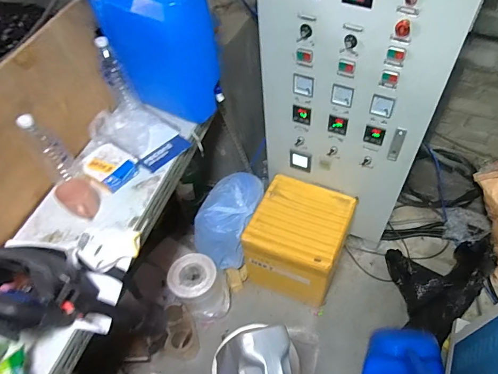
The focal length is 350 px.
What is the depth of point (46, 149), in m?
0.884
